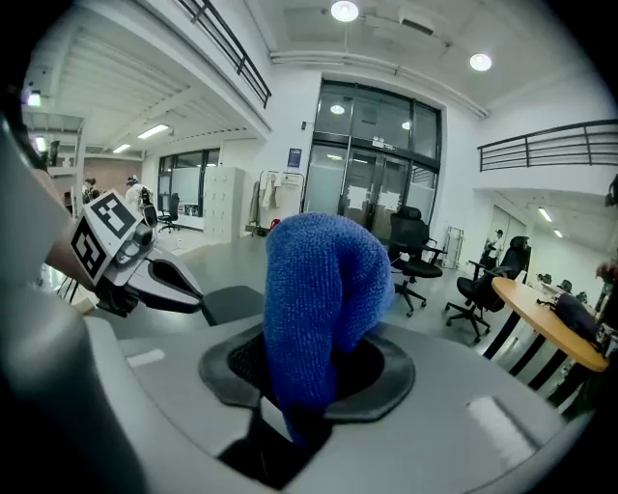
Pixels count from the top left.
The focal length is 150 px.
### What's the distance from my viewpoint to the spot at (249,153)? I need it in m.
Its depth is about 3.187 m.

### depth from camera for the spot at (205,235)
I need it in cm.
Approximately 343.3 cm.

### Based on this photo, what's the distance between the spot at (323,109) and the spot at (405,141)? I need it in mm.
My estimate is 2285 mm.

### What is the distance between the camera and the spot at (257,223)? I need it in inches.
About 137.0 in.

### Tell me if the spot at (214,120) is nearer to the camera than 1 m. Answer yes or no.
No

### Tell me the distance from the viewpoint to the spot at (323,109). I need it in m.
Close to 2.968 m.

